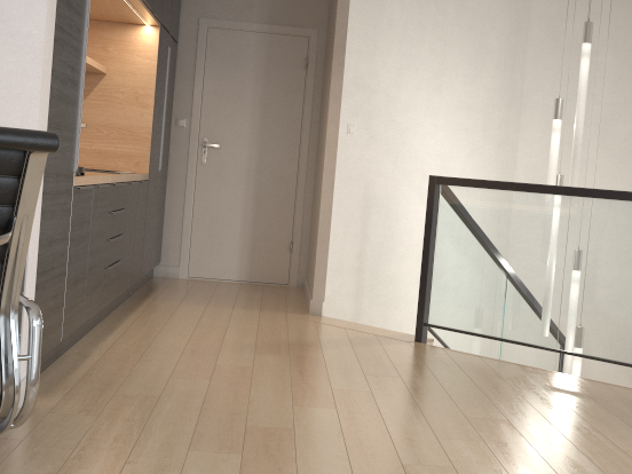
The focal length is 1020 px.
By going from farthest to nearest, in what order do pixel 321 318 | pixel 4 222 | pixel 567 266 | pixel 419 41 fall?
pixel 419 41 → pixel 321 318 → pixel 567 266 → pixel 4 222

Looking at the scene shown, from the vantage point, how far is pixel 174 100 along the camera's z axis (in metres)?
8.30

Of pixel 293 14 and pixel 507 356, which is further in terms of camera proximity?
pixel 293 14

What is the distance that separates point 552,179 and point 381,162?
1205 mm

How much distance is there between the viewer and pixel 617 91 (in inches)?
332

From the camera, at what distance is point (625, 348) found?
5194 millimetres

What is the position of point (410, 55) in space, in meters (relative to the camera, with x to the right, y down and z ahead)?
(0.68, -1.31, 7.25)

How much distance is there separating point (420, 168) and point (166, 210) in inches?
86.6

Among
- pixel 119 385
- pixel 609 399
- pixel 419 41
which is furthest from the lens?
pixel 419 41

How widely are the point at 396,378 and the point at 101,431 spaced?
1760 millimetres

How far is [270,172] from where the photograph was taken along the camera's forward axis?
27.5ft

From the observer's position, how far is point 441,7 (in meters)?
7.46

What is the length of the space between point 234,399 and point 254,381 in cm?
37

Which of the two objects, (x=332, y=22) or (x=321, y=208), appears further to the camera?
(x=332, y=22)

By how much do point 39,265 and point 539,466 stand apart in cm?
203

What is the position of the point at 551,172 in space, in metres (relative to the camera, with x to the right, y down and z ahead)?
(1.56, -0.43, 6.68)

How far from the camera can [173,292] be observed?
746 cm

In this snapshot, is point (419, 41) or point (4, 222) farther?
point (419, 41)

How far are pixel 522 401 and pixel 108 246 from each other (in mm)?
2416

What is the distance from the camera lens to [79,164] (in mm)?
7094

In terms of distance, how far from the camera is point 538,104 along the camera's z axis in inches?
331

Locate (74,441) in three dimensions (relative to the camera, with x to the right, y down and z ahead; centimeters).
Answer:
(-80, 68, 343)

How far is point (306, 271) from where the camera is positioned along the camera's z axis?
27.7 feet
